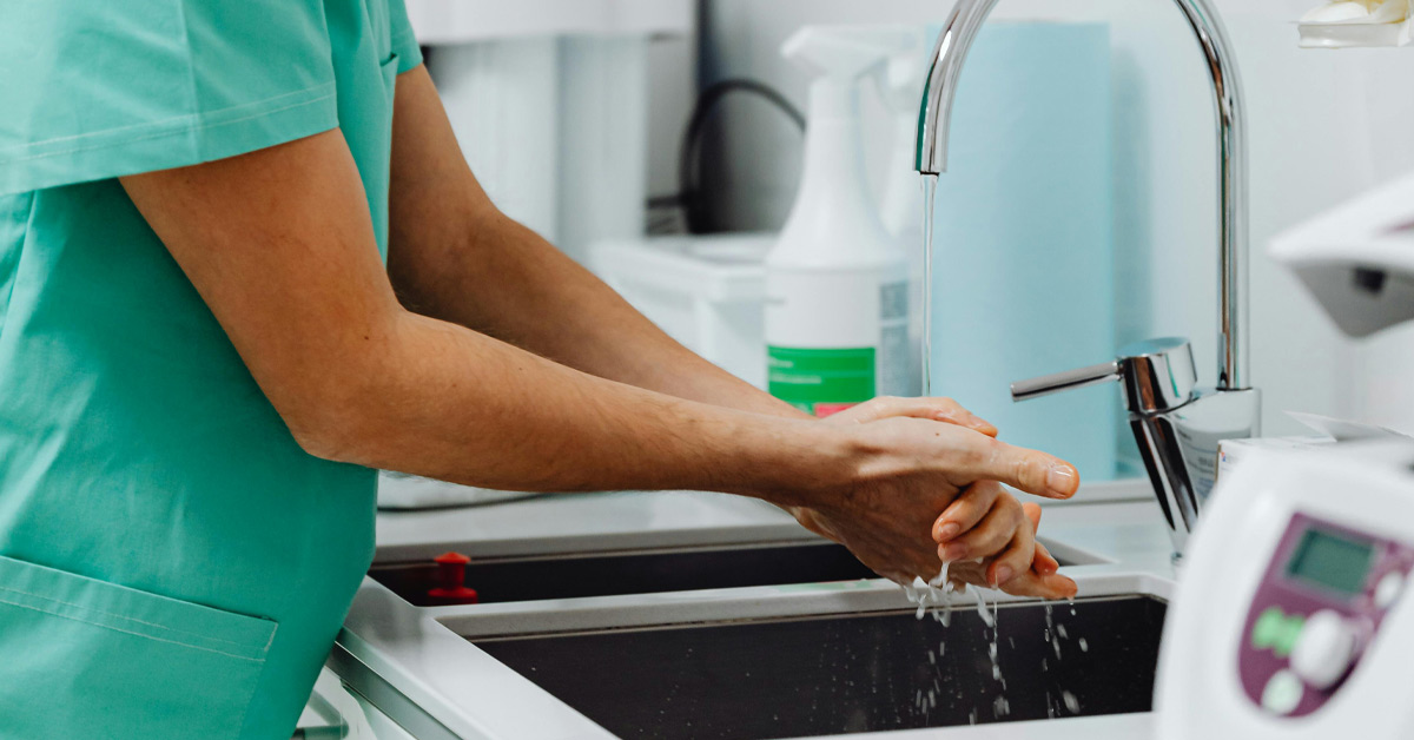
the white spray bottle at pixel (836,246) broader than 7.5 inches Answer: No
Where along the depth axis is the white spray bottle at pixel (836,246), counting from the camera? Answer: The camera is separated from the white spray bottle at pixel (836,246) by 148.4 centimeters.
